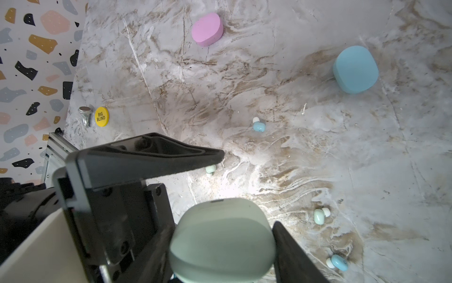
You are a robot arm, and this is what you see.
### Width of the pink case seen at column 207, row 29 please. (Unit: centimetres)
About 6.0 cm

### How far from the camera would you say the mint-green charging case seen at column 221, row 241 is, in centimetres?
About 8.2 cm

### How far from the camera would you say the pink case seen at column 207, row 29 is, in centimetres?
About 28.8 cm

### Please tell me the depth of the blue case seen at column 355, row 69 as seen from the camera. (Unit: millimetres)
About 214 mm

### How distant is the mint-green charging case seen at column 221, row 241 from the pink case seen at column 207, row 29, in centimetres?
About 31.5 cm

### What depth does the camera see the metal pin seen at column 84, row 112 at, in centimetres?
About 43.0 cm

